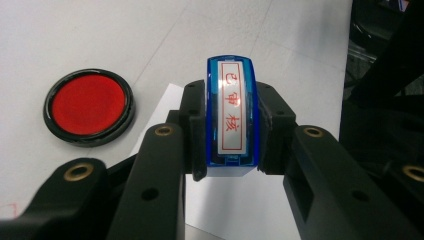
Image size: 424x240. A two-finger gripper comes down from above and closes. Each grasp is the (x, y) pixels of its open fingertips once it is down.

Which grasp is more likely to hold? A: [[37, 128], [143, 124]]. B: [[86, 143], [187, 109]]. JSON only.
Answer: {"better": "A", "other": "finger_hits_object"}

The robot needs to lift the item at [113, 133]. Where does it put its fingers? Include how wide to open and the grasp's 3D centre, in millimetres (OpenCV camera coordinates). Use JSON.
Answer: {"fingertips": [[41, 141], [139, 82]], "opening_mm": 90, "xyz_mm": [-101, -9, 185]}

